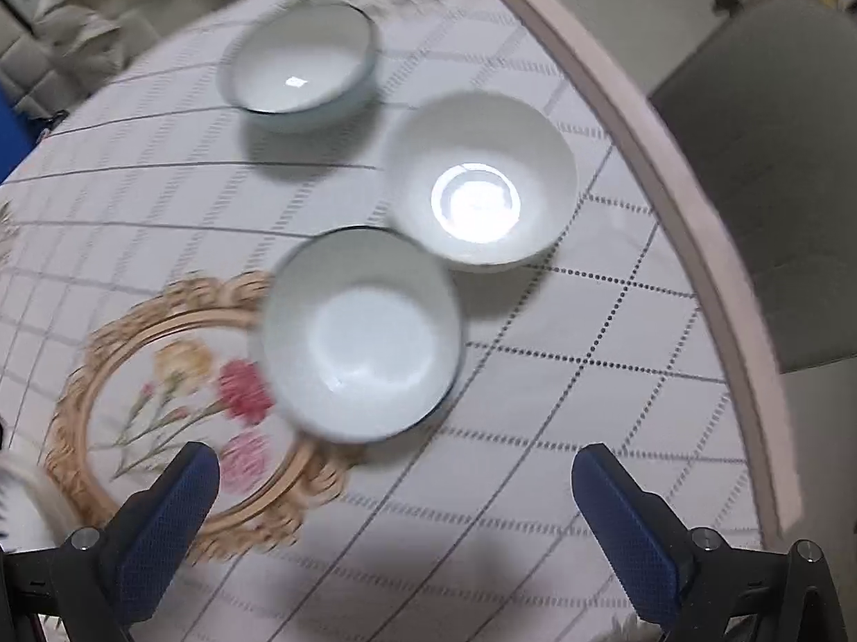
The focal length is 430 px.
The answer for where the plain white bowl seen at <360, 336> is vertically in the image relative to the small blue-marked white dish seen at <299, 70> is down.
In order to be centred horizontally, the small blue-marked white dish seen at <299, 70> would have to be shifted to the right.
